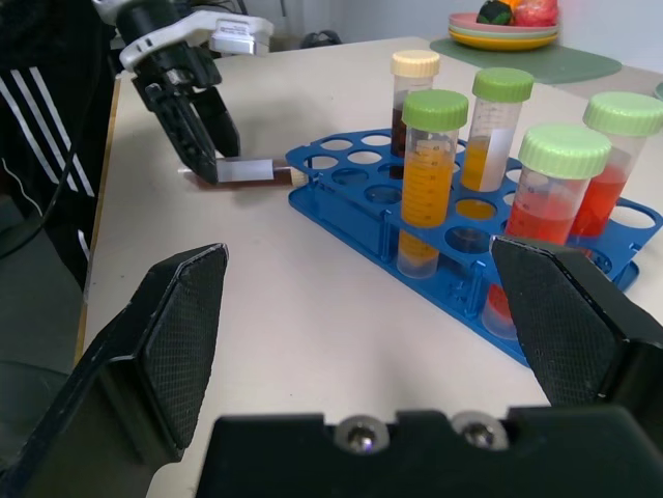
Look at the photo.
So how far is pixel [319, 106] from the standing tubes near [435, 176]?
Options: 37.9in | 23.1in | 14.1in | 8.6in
14.1in
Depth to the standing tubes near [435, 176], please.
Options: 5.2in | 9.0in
9.0in
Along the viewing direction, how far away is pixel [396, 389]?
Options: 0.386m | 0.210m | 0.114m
0.210m
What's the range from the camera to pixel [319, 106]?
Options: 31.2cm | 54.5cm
54.5cm
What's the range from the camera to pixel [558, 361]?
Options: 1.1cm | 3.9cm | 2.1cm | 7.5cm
7.5cm
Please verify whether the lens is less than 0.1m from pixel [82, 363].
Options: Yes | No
Yes
